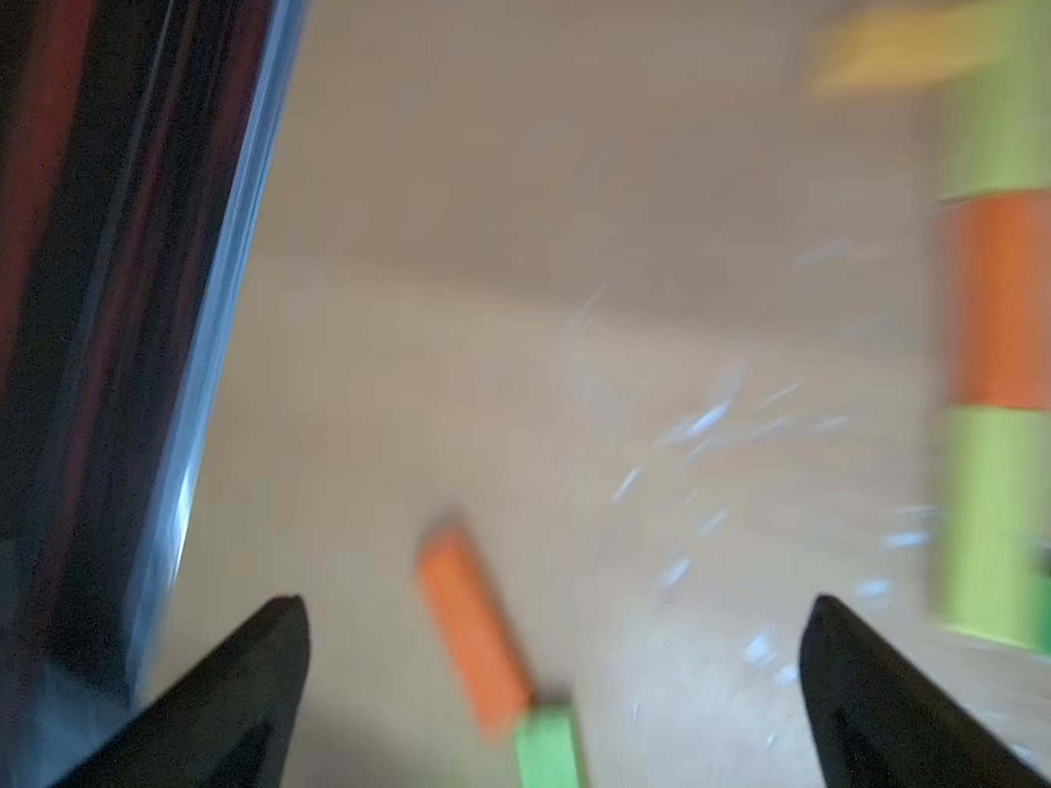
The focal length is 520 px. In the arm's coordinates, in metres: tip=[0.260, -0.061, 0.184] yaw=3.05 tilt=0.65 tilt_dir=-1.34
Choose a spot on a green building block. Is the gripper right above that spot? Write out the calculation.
Green building block: at (547, 747)
Going straight down, the gripper lands at: (622, 487)
Offset right in the picture ≈ -0.039 m
Offset up in the picture ≈ -0.115 m
Picture right, in the arm's axes = (cos(yaw), sin(yaw)) = (cos(3.05), sin(3.05)) = (-0.996, 0.091)
Picture up, in the arm's axes = (-sin(yaw), cos(yaw)) = (-0.091, -0.996)
Move = offset right × picture right + offset up × picture up = -0.039 × (-0.996, 0.091) + (-0.115) × (-0.091, -0.996) = (0.049, 0.111) m
New position = tip + move = (0.260, -0.061) + (0.049, 0.111) = (0.309, 0.050) m
Length of the move = √(0.049² + 0.111²) = 0.121 m
Lined up (within 0.02 m)? 0.121 ≥ 0.02, so no
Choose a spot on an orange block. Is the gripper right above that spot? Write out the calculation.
Orange block: at (449, 572)
Going straight down, the gripper lands at: (622, 487)
Offset right in the picture ≈ -0.090 m
Offset up in the picture ≈ -0.041 m
Picture right, in the arm's axes = (cos(yaw), sin(yaw)) = (cos(3.05), sin(3.05)) = (-0.996, 0.091)
Picture up, in the arm's axes = (-sin(yaw), cos(yaw)) = (-0.091, -0.996)
Move = offset right × picture right + offset up × picture up = -0.090 × (-0.996, 0.091) + (-0.041) × (-0.091, -0.996) = (0.093, 0.033) m
New position = tip + move = (0.260, -0.061) + (0.093, 0.033) = (0.353, -0.028) m
Length of the move = √(0.093² + 0.033²) = 0.099 m
Lined up (within 0.02 m)? 0.099 ≥ 0.02, so no
